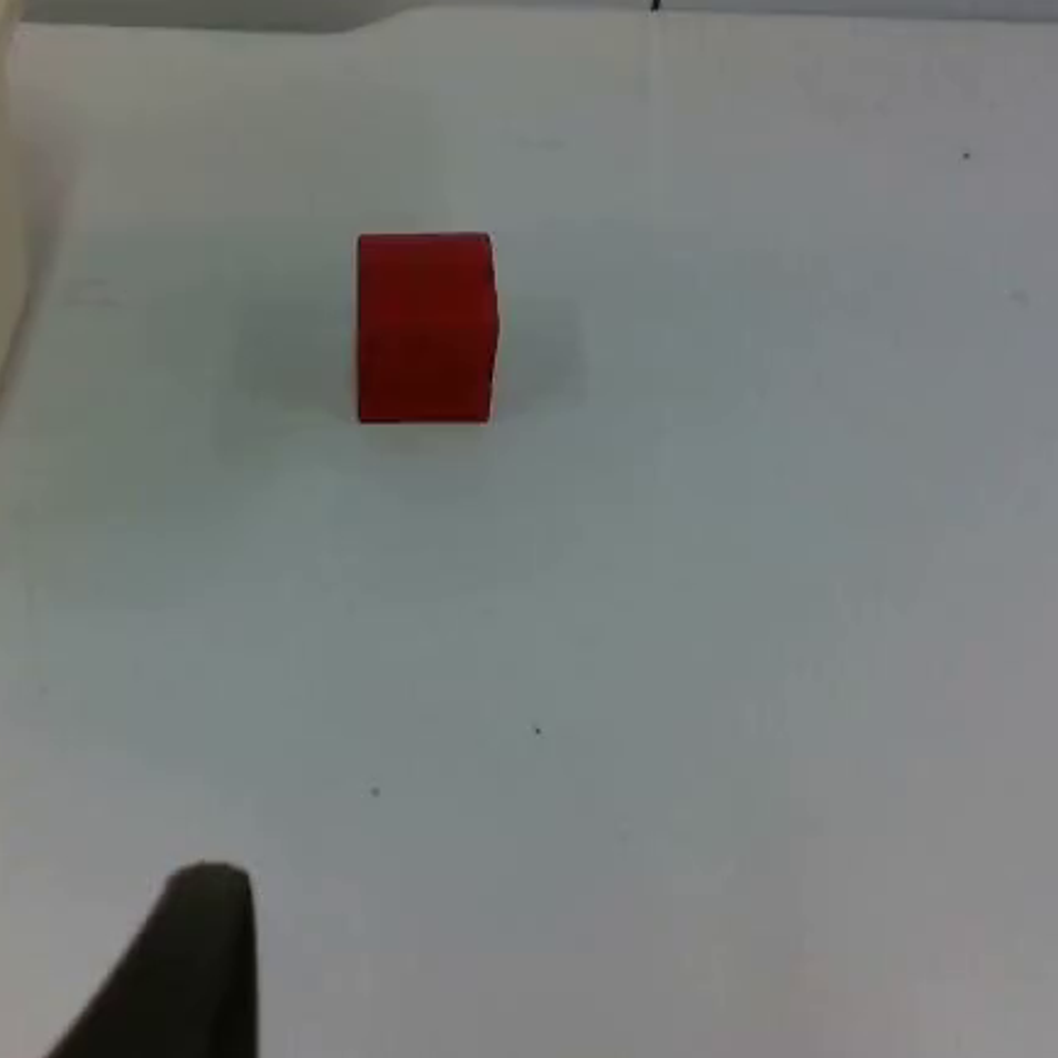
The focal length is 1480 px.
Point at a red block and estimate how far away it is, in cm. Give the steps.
Position in the image: (425, 327)
Edges: (427, 235), (427, 422)
Apparent span = 422 - 235 = 187 px
True span ≈ 6.9 cm
Distance = focal length * true span / apparent span = 1480 * 6.9 / 187 = 54.6 cm
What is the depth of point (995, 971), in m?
0.420
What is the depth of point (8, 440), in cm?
56.1
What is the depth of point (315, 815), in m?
0.456
